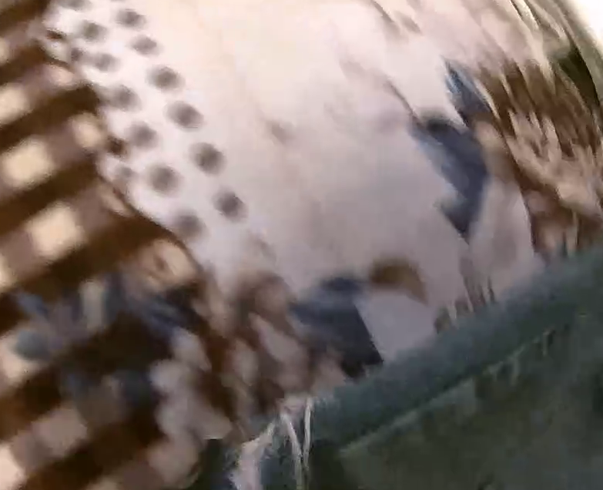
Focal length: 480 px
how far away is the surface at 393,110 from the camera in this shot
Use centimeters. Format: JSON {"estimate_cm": 18.8}
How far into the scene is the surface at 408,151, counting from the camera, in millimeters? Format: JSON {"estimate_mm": 187}
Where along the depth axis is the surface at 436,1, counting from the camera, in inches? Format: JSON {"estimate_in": 8.3}
